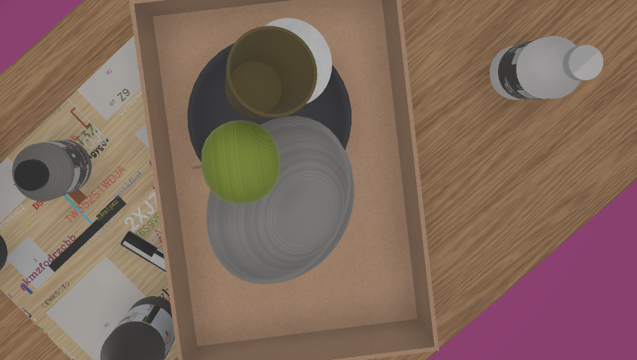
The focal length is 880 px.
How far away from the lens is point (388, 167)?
98.0 cm

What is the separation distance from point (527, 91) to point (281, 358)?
367 millimetres

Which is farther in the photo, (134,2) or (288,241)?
(288,241)

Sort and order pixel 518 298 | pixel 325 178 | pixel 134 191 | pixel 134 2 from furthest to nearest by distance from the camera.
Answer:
1. pixel 518 298
2. pixel 134 191
3. pixel 325 178
4. pixel 134 2

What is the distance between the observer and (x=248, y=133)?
84.4cm

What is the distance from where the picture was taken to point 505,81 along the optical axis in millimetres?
913

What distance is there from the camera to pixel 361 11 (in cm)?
96.4

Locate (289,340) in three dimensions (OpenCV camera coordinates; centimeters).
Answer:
(-3.2, 17.8, 96.6)

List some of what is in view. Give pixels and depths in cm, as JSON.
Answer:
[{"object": "bottle", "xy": [544, 68], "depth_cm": 80.8}, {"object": "battery", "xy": [144, 250], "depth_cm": 96.1}, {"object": "bowl", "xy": [289, 209], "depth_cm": 91.3}]

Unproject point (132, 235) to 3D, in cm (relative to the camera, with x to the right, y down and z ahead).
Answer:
(-20.4, 6.2, 96.3)

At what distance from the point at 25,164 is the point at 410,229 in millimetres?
405

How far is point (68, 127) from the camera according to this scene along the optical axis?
0.965m

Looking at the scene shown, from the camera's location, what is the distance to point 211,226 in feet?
2.950

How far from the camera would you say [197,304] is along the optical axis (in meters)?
0.985

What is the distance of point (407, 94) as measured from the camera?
856mm

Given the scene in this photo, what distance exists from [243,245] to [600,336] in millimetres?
1227

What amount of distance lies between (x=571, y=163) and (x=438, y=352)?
971mm

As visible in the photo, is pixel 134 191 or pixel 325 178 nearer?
pixel 325 178
